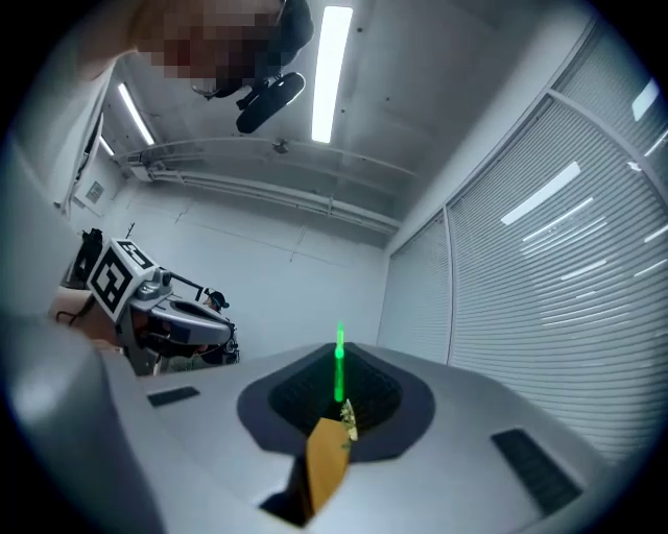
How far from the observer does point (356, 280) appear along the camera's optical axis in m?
2.290

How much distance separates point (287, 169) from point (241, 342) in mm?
2952

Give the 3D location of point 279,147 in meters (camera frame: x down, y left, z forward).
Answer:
(-1.322, 0.650, 1.476)

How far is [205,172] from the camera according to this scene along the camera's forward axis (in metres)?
2.420

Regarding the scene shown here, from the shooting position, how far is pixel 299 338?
193.1cm

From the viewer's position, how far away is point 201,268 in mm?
2016

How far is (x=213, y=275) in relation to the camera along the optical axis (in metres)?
2.018

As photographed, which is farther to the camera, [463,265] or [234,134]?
[234,134]

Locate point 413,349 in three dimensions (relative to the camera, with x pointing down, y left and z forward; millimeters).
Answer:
(663, -596, 1061)

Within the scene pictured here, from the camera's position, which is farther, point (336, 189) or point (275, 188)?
point (336, 189)

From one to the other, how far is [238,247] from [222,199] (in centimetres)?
118.7

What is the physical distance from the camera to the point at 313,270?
7.426ft

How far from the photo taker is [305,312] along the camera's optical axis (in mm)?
2052

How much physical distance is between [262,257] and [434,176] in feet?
8.071

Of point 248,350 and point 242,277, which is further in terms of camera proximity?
point 242,277

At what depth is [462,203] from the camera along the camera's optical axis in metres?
0.937

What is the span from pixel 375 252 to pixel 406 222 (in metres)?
0.741

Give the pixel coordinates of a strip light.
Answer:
(332,72)
